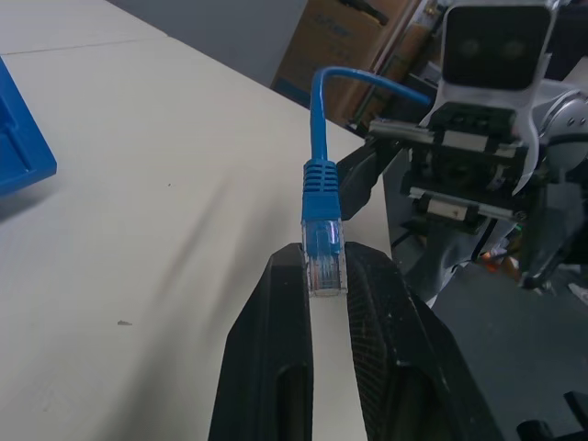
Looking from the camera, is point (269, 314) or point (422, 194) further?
point (422, 194)

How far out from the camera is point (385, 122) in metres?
0.18

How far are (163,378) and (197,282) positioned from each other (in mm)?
65

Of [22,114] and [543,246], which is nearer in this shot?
[543,246]

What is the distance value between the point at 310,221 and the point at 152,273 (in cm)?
14.3

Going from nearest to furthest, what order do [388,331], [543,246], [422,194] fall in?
[388,331]
[543,246]
[422,194]

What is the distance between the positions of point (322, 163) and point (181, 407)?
0.407ft

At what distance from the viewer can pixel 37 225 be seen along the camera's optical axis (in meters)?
0.20

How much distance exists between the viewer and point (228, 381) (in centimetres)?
5.9

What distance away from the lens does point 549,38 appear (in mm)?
140

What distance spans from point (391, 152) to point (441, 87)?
38mm

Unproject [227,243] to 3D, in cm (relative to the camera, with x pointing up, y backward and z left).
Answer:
(-1.6, -25.9, 4.7)

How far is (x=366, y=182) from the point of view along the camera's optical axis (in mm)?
170

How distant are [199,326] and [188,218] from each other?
0.302 ft

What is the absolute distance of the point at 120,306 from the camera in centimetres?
18.3

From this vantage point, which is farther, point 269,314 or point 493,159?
point 493,159

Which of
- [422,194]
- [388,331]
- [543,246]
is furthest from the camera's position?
[422,194]

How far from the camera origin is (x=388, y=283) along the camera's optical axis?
0.07m

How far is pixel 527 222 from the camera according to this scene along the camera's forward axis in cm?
14.7

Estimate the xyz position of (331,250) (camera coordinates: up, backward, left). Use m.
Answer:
(-0.007, -0.094, -0.010)

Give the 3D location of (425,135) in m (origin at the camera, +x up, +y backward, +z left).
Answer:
(0.041, -0.170, -0.062)

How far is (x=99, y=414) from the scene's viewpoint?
5.58 inches

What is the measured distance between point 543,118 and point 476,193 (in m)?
0.09
